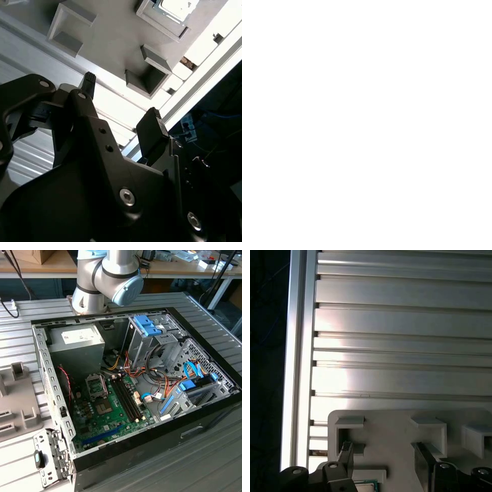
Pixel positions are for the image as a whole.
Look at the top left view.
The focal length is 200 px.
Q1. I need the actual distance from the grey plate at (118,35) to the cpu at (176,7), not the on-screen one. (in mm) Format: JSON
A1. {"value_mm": 64}

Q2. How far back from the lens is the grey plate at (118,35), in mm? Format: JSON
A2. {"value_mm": 222}

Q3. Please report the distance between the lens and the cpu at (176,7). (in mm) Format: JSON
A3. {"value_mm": 196}

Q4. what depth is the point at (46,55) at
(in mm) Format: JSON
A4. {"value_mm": 240}

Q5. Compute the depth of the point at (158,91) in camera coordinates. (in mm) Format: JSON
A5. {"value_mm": 272}

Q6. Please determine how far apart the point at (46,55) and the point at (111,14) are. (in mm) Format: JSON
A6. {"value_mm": 93}

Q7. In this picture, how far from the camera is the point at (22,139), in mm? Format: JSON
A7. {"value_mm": 317}

